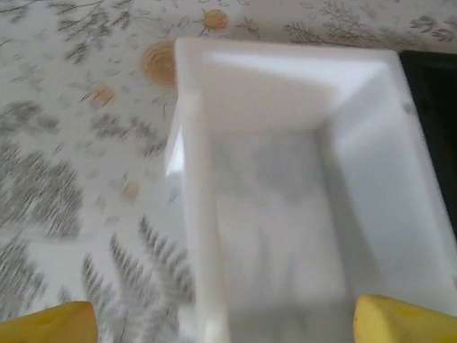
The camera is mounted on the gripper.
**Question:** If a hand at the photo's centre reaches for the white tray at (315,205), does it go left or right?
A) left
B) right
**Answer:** B)

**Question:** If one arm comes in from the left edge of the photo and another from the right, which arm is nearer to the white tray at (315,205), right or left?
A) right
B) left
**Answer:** A)

